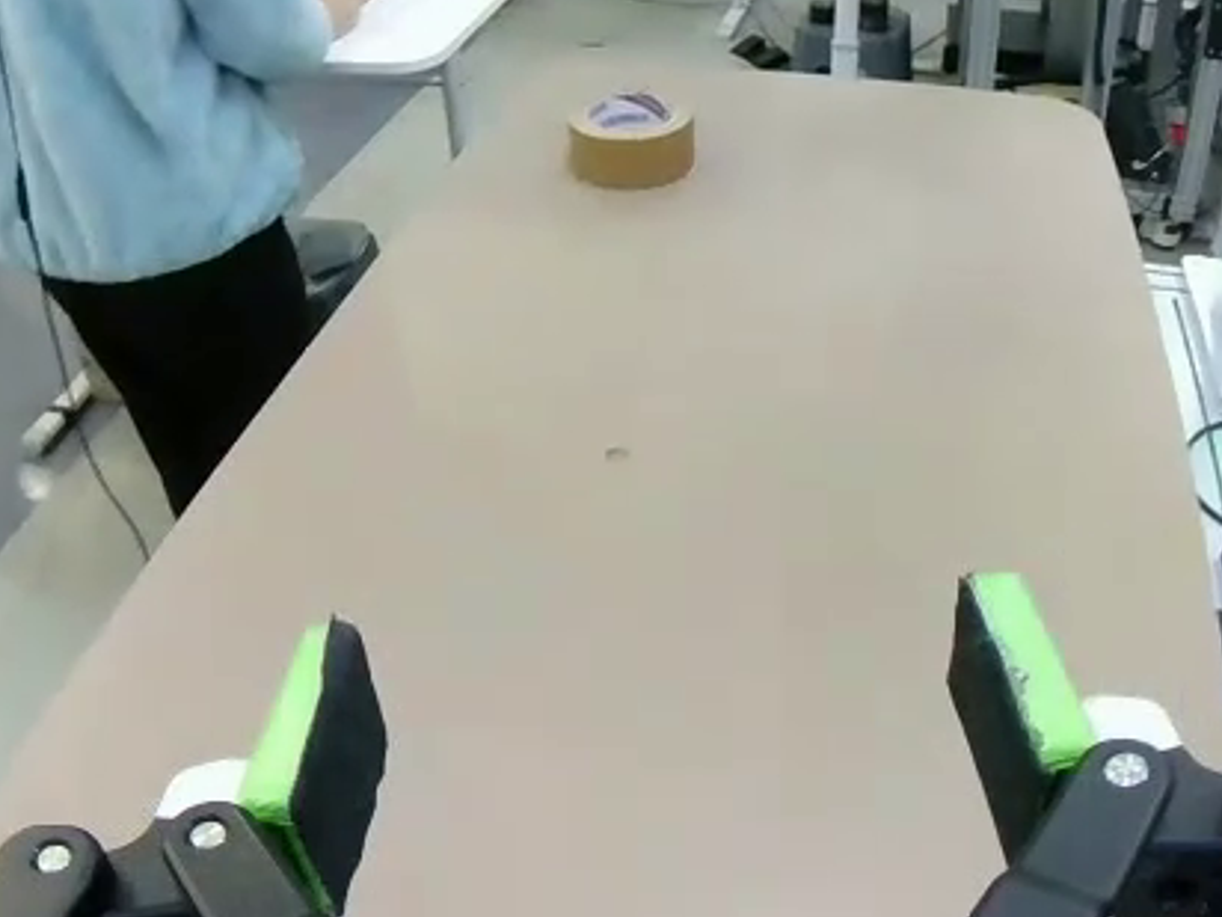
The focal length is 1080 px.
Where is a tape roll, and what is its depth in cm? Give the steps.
Pixel: (633, 143)
Endpoints: (570, 140), (695, 140)
Apparent size = 695 - 570 = 125 px
Real size: about 10.8 cm
Depth = focal length * real size / apparent size = 1080 * 10.8 / 125 = 93.3 cm
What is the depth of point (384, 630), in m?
0.540
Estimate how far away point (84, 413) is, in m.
2.094
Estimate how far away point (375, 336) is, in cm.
75.1
